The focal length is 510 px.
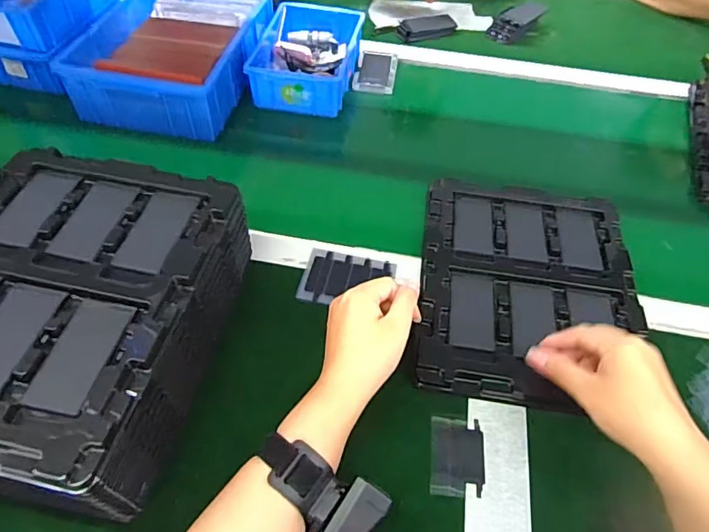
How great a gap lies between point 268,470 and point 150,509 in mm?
127

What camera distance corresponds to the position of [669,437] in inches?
13.17

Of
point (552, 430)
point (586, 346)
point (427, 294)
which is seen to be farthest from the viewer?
point (427, 294)

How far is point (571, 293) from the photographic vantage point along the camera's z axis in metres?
0.52

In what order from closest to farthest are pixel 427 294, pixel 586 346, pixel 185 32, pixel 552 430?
pixel 586 346, pixel 552 430, pixel 427 294, pixel 185 32

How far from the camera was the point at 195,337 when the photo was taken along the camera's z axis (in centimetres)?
42.4

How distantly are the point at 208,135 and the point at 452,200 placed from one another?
12.79 inches

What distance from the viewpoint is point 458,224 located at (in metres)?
0.57

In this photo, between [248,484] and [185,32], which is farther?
[185,32]

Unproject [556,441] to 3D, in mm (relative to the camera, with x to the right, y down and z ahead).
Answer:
(172, 150, 431)

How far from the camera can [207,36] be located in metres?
0.69

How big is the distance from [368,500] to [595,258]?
36.1 cm

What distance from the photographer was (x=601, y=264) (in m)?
0.54

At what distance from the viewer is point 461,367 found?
0.46 metres

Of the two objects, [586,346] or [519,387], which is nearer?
[586,346]

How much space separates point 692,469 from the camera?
1.064 ft

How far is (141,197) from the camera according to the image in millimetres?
469

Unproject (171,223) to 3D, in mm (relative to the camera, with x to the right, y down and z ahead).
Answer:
(-161, -37, 443)

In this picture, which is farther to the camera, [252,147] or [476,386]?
[252,147]

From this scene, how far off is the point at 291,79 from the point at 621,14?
0.70 meters

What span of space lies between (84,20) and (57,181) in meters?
0.39

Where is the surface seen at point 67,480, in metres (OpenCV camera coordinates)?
(-0.176, 0.132, 0.311)

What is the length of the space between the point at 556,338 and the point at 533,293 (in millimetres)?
105
